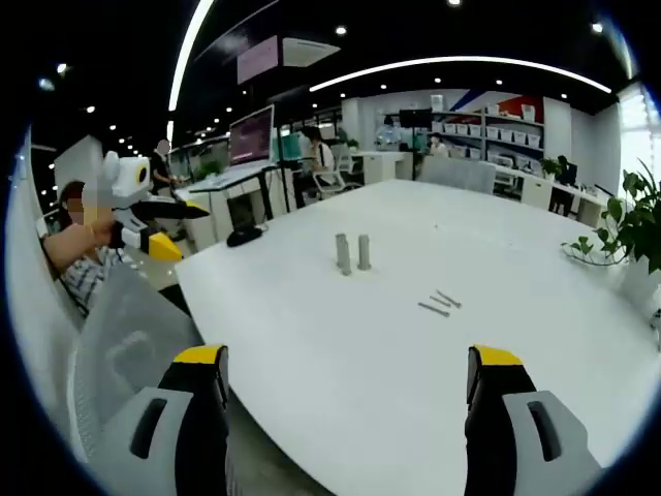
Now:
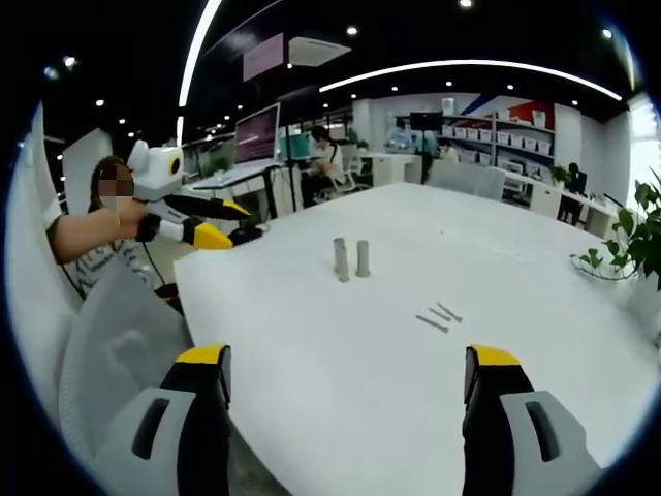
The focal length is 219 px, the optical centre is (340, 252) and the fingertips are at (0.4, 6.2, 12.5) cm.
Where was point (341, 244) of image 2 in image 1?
[343, 239]
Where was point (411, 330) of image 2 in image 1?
[413, 319]
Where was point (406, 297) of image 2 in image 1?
[406, 287]
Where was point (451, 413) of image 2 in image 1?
[452, 405]
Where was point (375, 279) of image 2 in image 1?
[376, 272]
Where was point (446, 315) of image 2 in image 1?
[446, 302]
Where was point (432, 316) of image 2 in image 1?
[433, 302]
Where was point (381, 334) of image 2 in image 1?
[386, 322]
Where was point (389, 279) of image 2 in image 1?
[390, 271]
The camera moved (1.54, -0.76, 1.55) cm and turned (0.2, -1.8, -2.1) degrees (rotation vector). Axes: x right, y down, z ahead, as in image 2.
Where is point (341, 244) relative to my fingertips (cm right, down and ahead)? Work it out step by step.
Same point in image 1: (343, 239)
Lens distortion: small
With the camera's turn undone = (343, 239) rotated by (-0.2, 1.8, 2.1) degrees = (350, 240)
Shift in x = 350 - 341 = 9 px, too small to triangulate
Depth by eye ≈ 38.1 cm
Right of the camera = (x - centre x) * depth / focal length = (341 - 340) * 38.1 / 219 = 0.2 cm
Down from the camera = (y - centre y) * depth / focal length = (244 - 252) * 38.1 / 219 = -1.4 cm
Offset = (right, down, depth) - fingertips = (0.2, -1.4, 38.1) - (0.4, 6.2, 12.5) = (-0.2, -7.6, 25.6) cm
Would closing now pinch that exact spot? no
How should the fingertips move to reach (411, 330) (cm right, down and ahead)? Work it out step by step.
Same point in image 1: (413, 319)
Lens distortion: small
With the camera's turn undone = (413, 319) rotated by (-0.2, 1.8, 2.1) degrees = (418, 323)
Shift in x = 418 - 411 = 7 px, too small to triangulate
Depth by eye ≈ 27.1 cm
Right of the camera ≈ 9.5 cm
Down from the camera ≈ 10.5 cm
Offset = (right, down, depth) - fingertips = (9.5, 10.5, 27.1) - (0.4, 6.2, 12.5) = (9.1, 4.3, 14.6) cm
Would closing now pinch that exact spot? no
